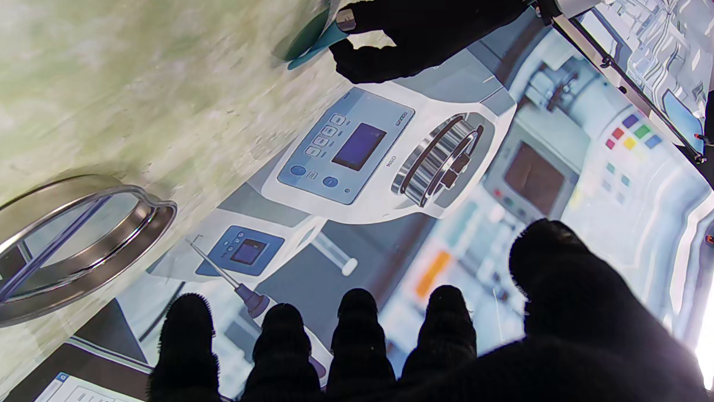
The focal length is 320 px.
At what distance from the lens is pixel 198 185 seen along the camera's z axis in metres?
0.38

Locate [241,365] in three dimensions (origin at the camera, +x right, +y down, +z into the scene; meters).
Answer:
(-0.193, 0.275, 0.526)

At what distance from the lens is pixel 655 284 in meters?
0.91

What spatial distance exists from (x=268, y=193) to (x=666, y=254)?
116.7cm

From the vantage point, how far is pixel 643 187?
3.361ft

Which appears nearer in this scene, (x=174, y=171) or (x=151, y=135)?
(x=151, y=135)

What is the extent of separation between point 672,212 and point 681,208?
5.6 centimetres

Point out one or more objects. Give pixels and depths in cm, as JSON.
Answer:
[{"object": "dish", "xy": [123, 237], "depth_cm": 29.5}, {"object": "rod", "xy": [58, 243], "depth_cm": 19.9}]

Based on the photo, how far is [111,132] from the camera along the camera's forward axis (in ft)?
0.61

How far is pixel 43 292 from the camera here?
0.801ft

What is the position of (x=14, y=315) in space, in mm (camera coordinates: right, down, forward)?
(-242, 81, 215)

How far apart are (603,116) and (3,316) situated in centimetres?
140.1

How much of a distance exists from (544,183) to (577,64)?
0.50 meters

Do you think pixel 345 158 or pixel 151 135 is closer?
pixel 151 135

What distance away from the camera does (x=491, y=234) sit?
76.5 cm

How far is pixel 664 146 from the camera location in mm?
1118

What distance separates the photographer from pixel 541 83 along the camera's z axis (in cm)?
103.1

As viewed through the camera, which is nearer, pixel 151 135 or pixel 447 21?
pixel 151 135
